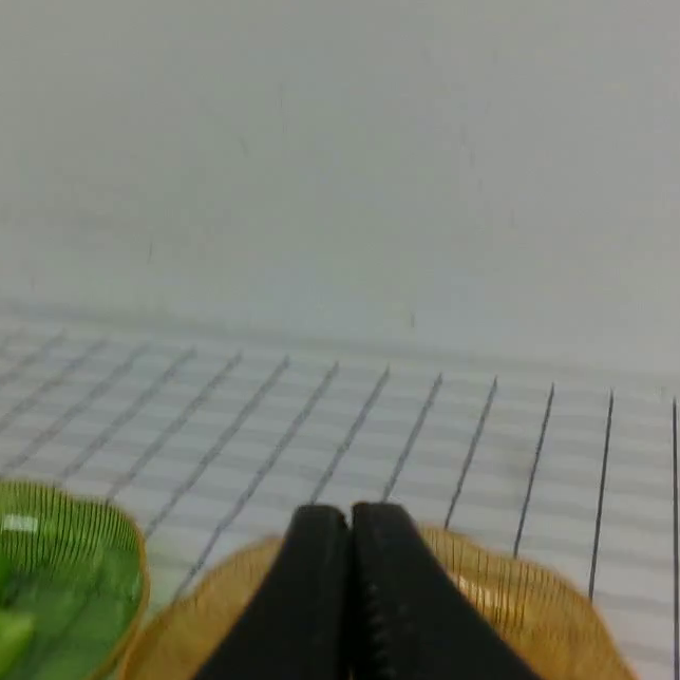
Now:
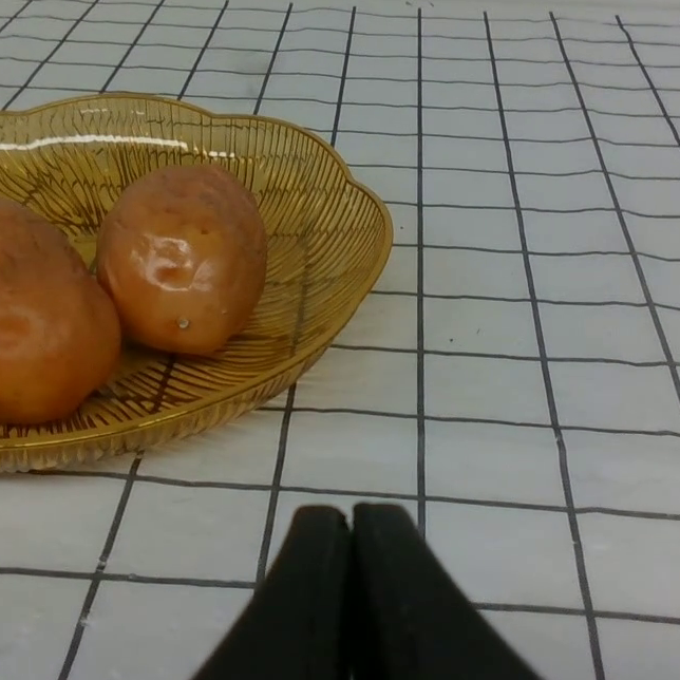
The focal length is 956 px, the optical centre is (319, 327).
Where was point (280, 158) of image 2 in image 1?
[548, 607]
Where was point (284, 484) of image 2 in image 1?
out of view
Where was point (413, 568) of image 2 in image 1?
on the gripper
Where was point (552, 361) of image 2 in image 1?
out of view
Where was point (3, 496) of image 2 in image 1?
out of view
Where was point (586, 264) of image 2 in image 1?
out of view
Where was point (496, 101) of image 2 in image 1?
out of view
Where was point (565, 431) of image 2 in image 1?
out of view
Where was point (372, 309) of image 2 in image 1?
out of view
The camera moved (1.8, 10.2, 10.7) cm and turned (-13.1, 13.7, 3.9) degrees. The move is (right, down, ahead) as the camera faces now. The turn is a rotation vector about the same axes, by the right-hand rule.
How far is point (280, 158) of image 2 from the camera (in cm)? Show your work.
Match in image 1: (548, 607)
Lens distortion: small
Corrected for the turn = (548, 607) rotated by (13.1, -13.7, -3.9) degrees = (320, 368)
Disparity in y = 368 - 158 = 210 px
Pixels from centre = 368 - 327 = 41 px
Depth = (focal length * move down - pixels from centre * move ahead) / disparity = (956 * 10.2 - 41 * 10.7) / 210 = (9751.2 - 438.7) / 210 = 9312.5 / 210 = 44.3 cm
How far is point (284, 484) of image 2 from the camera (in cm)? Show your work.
Match in image 1: out of view, so can't triangulate
Depth ~ 32.0 cm
